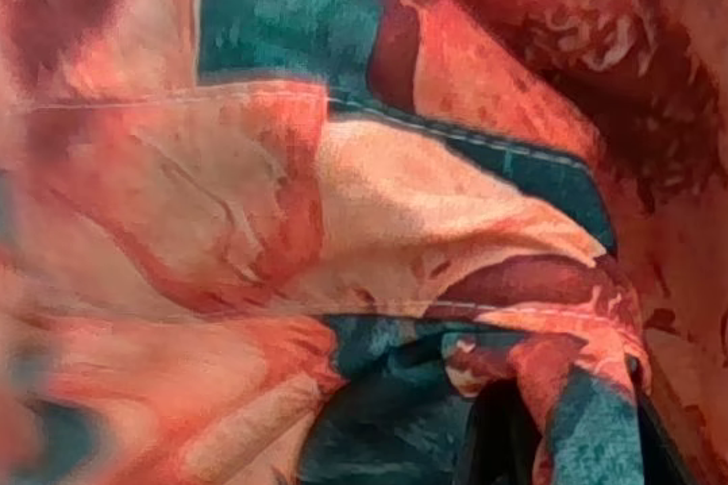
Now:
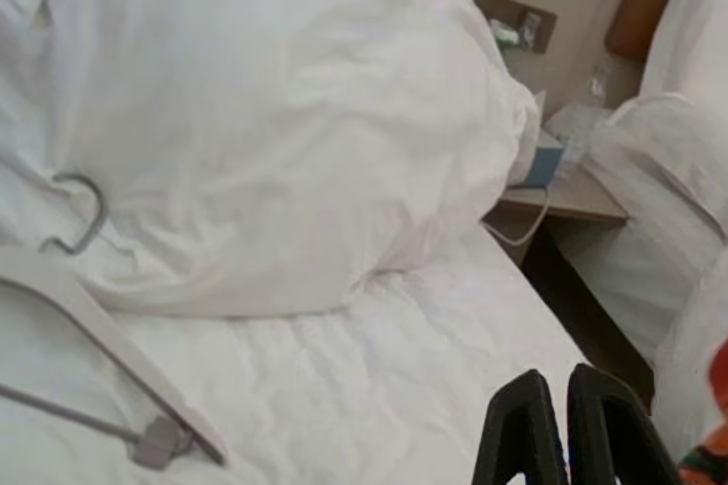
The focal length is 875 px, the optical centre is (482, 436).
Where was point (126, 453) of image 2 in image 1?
out of view
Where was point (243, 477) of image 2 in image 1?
out of view
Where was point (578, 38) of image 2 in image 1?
out of view
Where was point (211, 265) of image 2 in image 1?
out of view
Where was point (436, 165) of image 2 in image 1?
out of view
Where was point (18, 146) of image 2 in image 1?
out of view
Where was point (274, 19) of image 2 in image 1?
out of view
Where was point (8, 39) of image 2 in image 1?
out of view
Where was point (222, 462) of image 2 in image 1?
out of view
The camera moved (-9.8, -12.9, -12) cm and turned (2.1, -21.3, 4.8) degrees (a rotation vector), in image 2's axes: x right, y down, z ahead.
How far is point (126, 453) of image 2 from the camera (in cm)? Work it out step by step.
Match in image 1: out of view, so can't triangulate
Depth ≈ 74.4 cm
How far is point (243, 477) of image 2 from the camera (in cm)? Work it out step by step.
Match in image 1: out of view, so can't triangulate
Depth ≈ 76.8 cm
